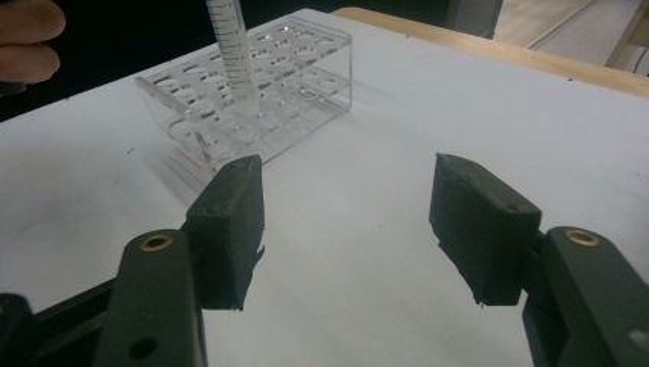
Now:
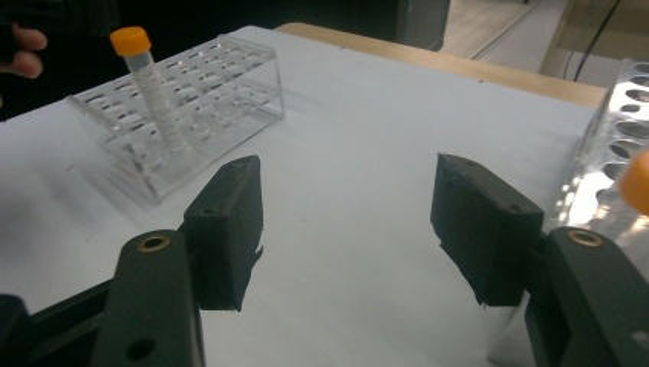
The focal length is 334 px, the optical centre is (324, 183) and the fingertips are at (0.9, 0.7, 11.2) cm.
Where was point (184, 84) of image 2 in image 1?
[255, 69]
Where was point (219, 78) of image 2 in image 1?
[292, 64]
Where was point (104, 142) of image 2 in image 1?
[168, 127]
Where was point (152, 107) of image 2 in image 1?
[222, 93]
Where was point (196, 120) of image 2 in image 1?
[262, 108]
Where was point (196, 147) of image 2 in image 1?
[263, 138]
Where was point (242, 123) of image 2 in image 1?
[309, 114]
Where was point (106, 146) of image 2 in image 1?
[169, 130]
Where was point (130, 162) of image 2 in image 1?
[196, 151]
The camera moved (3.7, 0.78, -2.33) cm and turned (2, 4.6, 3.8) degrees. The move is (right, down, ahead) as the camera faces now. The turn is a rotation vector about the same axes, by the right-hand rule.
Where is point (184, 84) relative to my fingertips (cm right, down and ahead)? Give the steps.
In image 1: (255, 69)
Lens distortion: small
Corrected for the turn = (255, 69) rotated by (-2, -4.6, -3.8) degrees = (220, 85)
Parallax in x = 220 − 184 = 36 px
Pixels from centre = 220 − 324 = -104 px
Depth = (focal length × move right − pixels from centre × move ahead) / parallax = (334 × 3.7 − (-104) × (-2.33)) / 36 = (1235.8 − 242.32) / 36 = 993.48 / 36 = 27.6 cm
Right of the camera = (x − centre x) × depth / focal length = (184 − 324) × 27.6 / 334 = -11.6 cm
Down from the camera = (y − centre y) × depth / focal length = (84 − 183) × 27.6 / 334 = -8.2 cm
Offset = (right, down, depth) − fingertips = (-11.6, -8.2, 27.6) − (0.9, 0.7, 11.2) = (-12.5, -8.9, 16.4) cm
Between the fingers? no
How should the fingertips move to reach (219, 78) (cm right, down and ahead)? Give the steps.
In image 1: (292, 64)
Lens distortion: small
Corrected for the turn = (292, 64) rotated by (-2, -4.6, -3.8) degrees = (258, 79)
Parallax in x = 258 − 219 = 39 px
Pixels from centre = 258 − 324 = -66 px
Depth = (focal length × move right − pixels from centre × move ahead) / parallax = (334 × 3.7 − (-66) × (-2.33)) / 39 = (1235.8 − 153.78) / 39 = 1082.02 / 39 = 27.7 cm
Right of the camera = (x − centre x) × depth / focal length = (219 − 324) × 27.7 / 334 = -8.7 cm
Down from the camera = (y − centre y) × depth / focal length = (78 − 183) × 27.7 / 334 = -8.7 cm
Offset = (right, down, depth) − fingertips = (-8.7, -8.7, 27.7) − (0.9, 0.7, 11.2) = (-9.6, -9.4, 16.5) cm
Between the fingers? no
